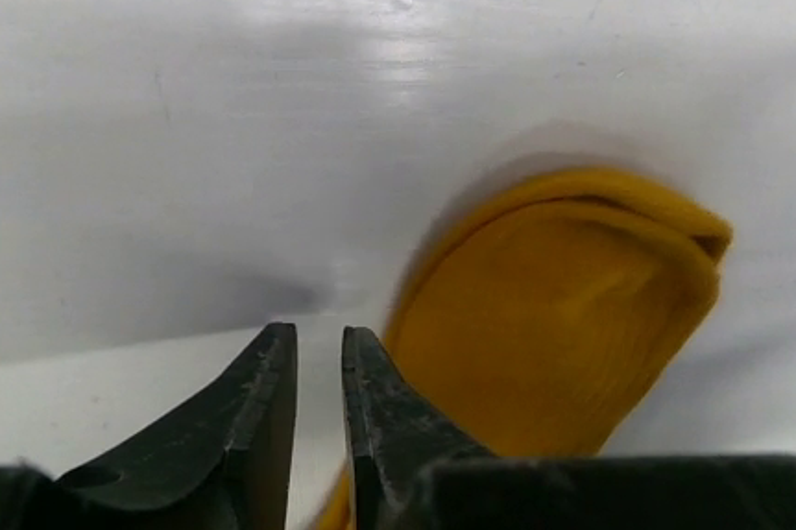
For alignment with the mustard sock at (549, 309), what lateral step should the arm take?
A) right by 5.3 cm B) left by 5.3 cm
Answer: A
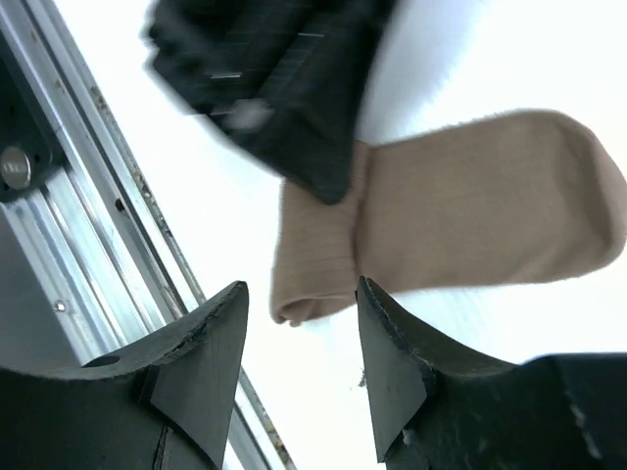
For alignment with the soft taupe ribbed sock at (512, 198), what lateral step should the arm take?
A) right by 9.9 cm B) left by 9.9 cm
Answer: A
